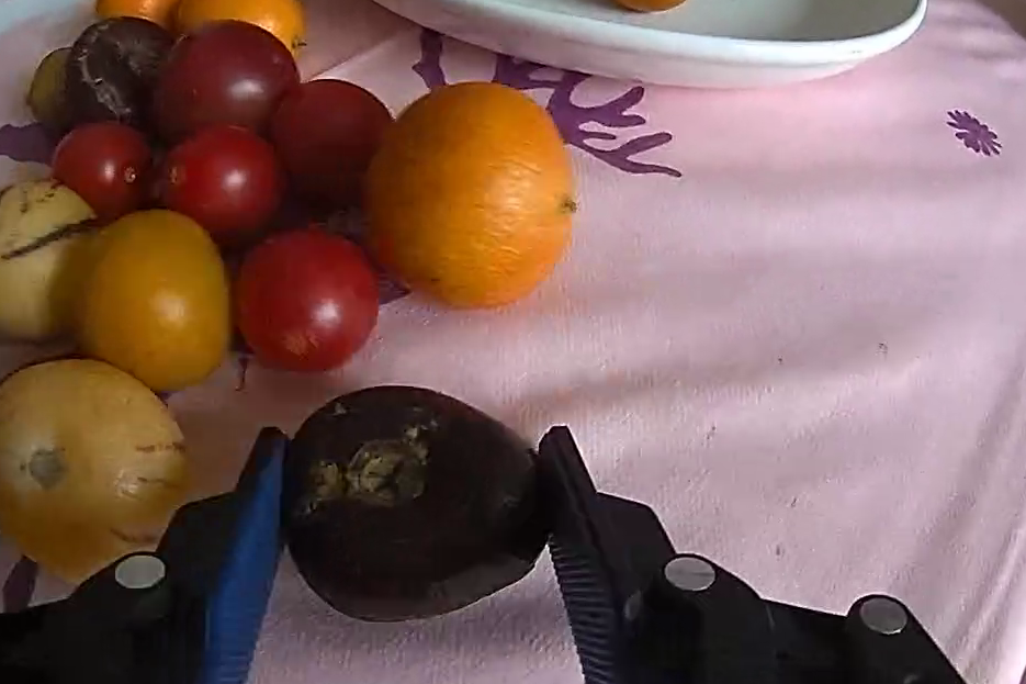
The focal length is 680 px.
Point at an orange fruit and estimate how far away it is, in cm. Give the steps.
Position in the image: (471, 202)
Edge pixels: (470, 82), (470, 306)
Apparent size = 306 - 82 = 224 px
Real size ≈ 4.4 cm
Distance = focal length × real size / apparent size = 680 × 4.4 / 224 = 13.4 cm
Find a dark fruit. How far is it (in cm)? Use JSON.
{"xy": [410, 494], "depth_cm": 10.0}
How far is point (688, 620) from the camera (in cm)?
6.8
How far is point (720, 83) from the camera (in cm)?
16.9
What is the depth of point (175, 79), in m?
0.160
